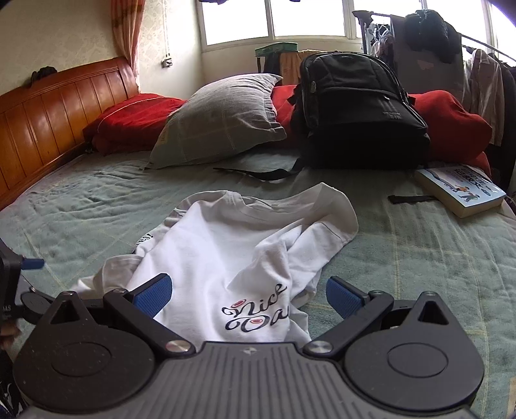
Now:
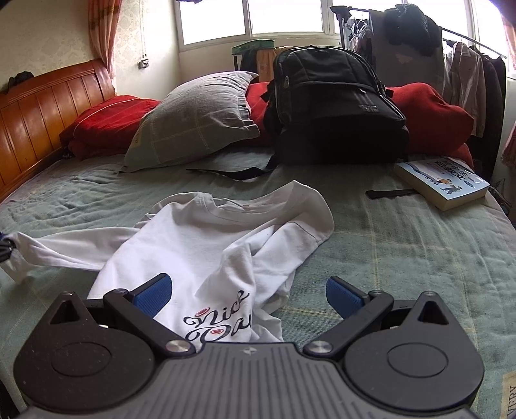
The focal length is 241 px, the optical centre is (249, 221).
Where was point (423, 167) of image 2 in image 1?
[442, 174]
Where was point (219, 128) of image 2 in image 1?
[246, 129]
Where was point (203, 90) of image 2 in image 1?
[230, 91]
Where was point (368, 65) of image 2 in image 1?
[391, 72]
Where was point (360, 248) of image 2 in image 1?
[382, 249]
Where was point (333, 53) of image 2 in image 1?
[358, 60]
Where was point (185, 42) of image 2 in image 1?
[208, 42]
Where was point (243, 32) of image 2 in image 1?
[265, 34]
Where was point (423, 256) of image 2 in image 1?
[441, 260]
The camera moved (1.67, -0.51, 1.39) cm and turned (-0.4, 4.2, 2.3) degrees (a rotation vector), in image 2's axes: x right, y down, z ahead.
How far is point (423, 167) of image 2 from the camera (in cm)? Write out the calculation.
In image 1: (442, 174)
Lens distortion: too large to triangulate
Depth by eye ≈ 47.9 cm
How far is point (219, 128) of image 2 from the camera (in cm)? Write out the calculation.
In image 1: (246, 129)
Lens distortion: too large to triangulate
Depth by eye ≈ 59.3 cm
